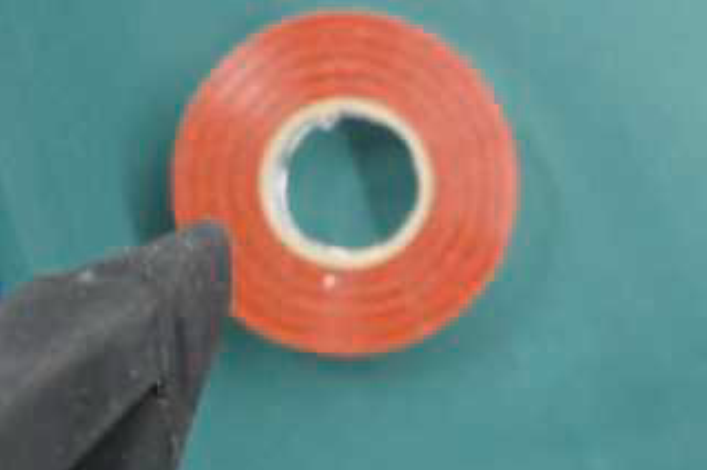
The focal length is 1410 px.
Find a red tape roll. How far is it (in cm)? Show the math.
Position in the image: (304, 72)
Edge pixels: (260, 33), (437, 327)
Size in pixels = √((437 − 260)² + (327 − 33)²) = 343 px
Actual size ≈ 7.6 cm
Depth = focal length × actual size ÷ size in pixels = 1410 × 7.6 ÷ 343 = 31.2 cm
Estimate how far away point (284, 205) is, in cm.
31.7
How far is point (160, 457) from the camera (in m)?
0.14
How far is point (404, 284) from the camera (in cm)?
31.1
